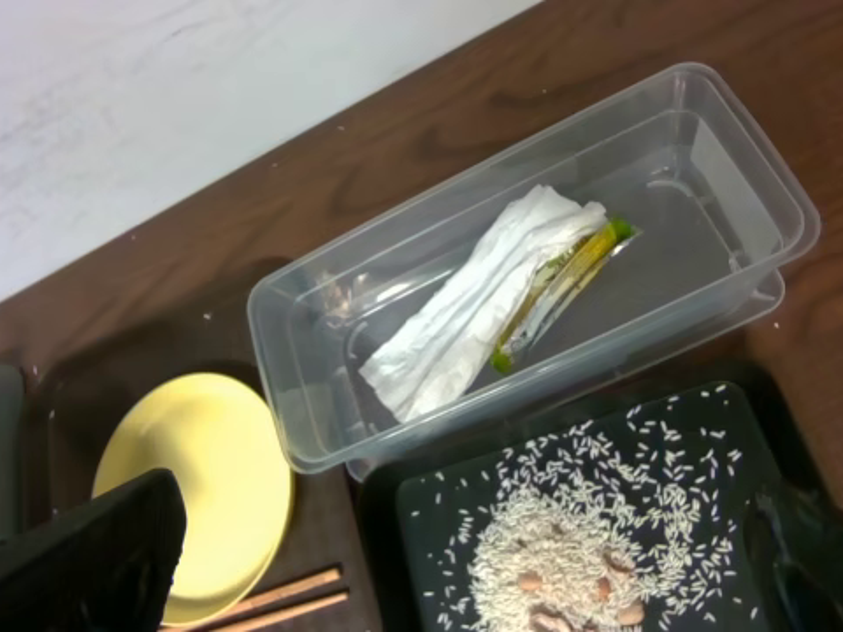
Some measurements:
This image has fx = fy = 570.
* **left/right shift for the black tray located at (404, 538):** 38 millimeters left
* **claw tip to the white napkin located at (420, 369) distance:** 316 millimeters
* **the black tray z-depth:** 400 millimeters
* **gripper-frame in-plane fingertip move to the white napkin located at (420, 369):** 28 millimeters left, 135 millimeters down
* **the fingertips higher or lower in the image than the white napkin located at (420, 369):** lower
